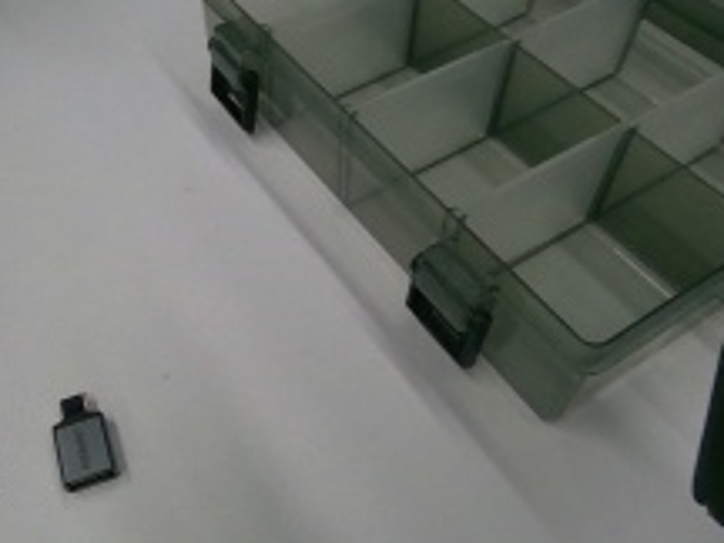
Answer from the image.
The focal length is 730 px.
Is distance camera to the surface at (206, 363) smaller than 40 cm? Yep
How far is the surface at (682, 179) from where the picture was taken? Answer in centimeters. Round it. 21 cm
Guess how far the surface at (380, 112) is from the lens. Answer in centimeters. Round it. 22 cm
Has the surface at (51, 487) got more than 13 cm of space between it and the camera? Yep
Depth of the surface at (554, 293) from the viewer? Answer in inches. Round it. 9 in
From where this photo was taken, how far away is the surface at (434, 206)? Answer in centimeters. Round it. 20 cm
